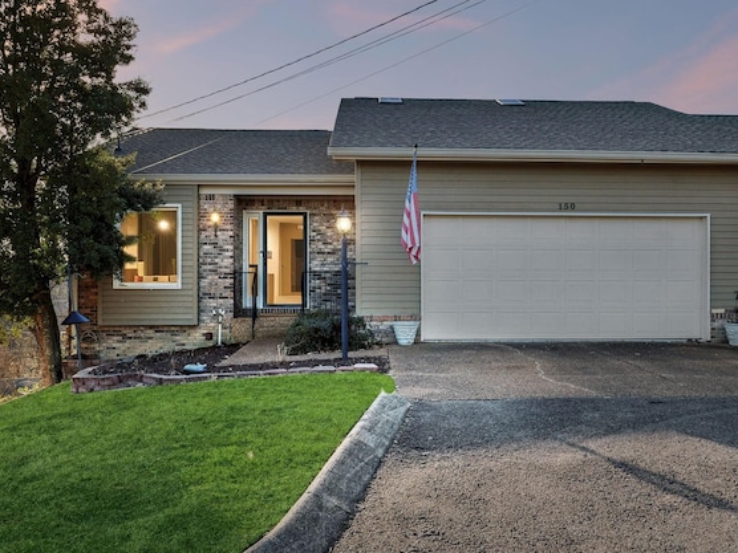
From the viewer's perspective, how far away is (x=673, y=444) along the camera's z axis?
13.9ft

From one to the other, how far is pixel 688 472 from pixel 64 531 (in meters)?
4.01

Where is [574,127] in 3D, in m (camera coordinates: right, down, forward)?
(4.06, -2.95, 10.59)

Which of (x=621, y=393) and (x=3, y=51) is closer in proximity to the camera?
(x=621, y=393)

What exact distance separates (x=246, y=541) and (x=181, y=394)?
3.69 m

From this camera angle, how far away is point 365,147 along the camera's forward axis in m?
8.93

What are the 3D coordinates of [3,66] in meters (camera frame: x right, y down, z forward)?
(-5.88, -3.37, 8.34)

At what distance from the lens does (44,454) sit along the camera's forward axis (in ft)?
14.8

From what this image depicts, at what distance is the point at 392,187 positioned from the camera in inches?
367

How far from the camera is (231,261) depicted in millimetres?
10567

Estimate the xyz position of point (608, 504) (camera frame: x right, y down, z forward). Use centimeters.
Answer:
(146, 139, 326)

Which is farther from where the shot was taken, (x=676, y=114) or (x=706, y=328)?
(x=676, y=114)

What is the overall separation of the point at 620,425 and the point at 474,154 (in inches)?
217

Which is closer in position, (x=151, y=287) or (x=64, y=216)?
(x=64, y=216)

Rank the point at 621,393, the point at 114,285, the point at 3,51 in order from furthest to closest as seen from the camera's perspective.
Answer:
the point at 114,285, the point at 3,51, the point at 621,393

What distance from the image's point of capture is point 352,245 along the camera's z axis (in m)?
10.5

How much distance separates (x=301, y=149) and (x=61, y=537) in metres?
10.0

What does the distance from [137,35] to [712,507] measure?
405 inches

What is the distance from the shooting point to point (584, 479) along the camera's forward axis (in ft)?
11.8

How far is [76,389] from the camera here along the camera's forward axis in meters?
6.90

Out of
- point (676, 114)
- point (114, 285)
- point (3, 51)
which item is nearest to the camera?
point (3, 51)

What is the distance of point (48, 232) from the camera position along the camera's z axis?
27.3ft

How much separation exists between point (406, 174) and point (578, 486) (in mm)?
6684
